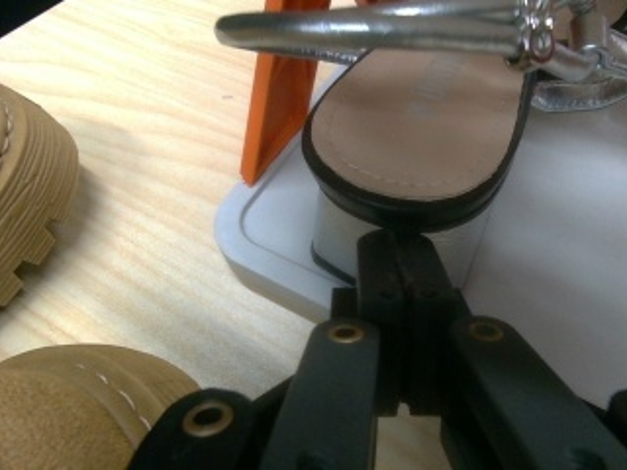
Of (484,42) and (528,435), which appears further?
(484,42)

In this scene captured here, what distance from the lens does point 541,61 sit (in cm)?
7.7

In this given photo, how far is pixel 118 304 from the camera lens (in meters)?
0.157

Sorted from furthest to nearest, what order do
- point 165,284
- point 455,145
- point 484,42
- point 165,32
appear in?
1. point 165,32
2. point 165,284
3. point 455,145
4. point 484,42

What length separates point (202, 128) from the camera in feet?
0.657

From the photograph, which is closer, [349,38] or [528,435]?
[528,435]

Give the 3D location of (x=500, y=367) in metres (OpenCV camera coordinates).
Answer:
(0.027, 0.019, 0.060)

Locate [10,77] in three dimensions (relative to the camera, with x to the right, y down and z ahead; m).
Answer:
(-0.160, -0.084, 0.240)

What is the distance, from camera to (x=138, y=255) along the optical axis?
0.167 meters

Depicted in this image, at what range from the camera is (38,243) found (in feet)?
0.514

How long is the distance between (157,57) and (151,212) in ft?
0.342

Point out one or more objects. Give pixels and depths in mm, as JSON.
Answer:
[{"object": "sandal", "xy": [416, 126], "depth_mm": 102}]

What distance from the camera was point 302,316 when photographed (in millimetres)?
144

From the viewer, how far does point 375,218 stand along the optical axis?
0.096 meters

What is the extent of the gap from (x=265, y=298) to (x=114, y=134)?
0.381 ft

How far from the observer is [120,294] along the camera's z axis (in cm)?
15.9

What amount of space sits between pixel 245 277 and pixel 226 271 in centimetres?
1.2

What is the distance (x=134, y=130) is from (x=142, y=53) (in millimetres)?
60
